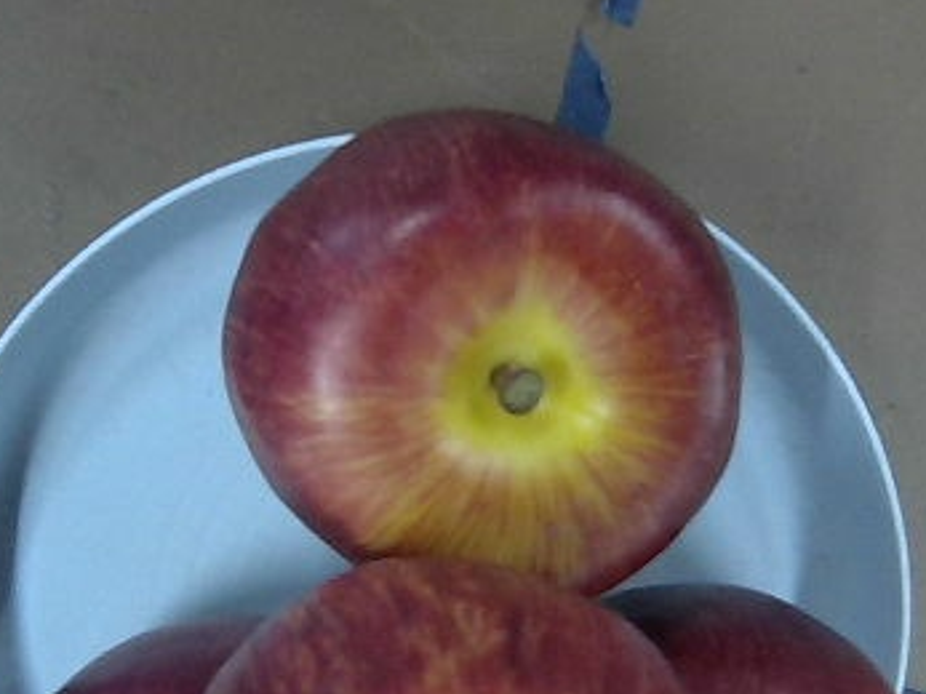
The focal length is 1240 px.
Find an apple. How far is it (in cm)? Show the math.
Pixel: (479, 329)
Edge pixels: (226, 306), (739, 381)
Apparent span = sqrt((739 - 226)**2 + (381 - 306)**2) = 518 px
Real span ~ 7.4 cm
Depth = focal length * real span / apparent span = 1240 * 7.4 / 518 = 17.7 cm
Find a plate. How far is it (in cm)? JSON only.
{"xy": [100, 508], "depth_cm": 23.2}
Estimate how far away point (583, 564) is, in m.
0.171
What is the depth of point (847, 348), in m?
0.242
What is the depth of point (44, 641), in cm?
23.4
